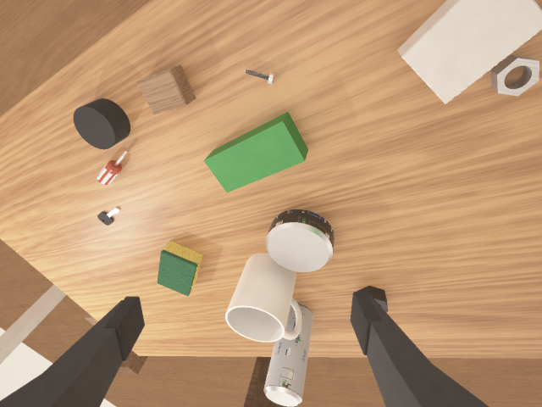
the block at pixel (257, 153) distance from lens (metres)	0.298
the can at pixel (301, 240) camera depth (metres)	0.344
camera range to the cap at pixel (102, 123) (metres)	0.320
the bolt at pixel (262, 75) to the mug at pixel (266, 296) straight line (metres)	0.256
